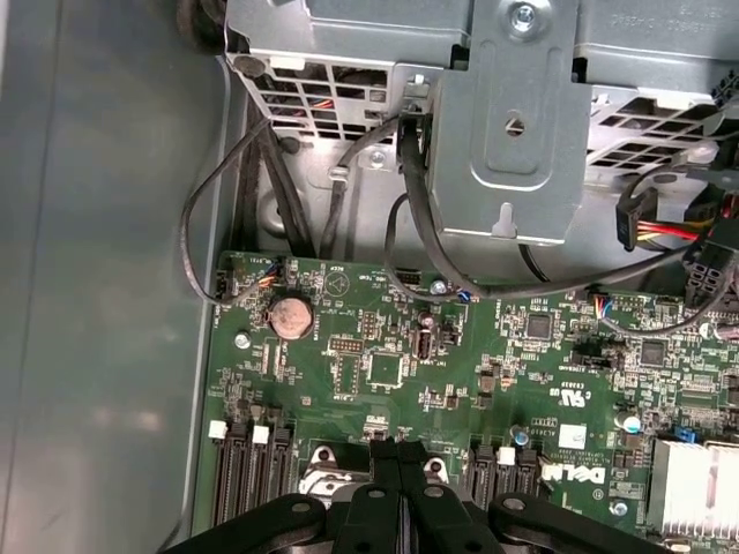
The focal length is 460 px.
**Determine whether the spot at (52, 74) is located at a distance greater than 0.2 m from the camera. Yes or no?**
No

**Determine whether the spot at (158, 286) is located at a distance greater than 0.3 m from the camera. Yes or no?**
No

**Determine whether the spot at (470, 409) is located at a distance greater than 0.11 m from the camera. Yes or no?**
Yes

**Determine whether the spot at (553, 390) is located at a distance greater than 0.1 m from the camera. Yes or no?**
Yes

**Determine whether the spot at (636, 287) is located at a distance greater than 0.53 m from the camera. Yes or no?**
No

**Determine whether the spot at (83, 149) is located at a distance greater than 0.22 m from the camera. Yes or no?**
No

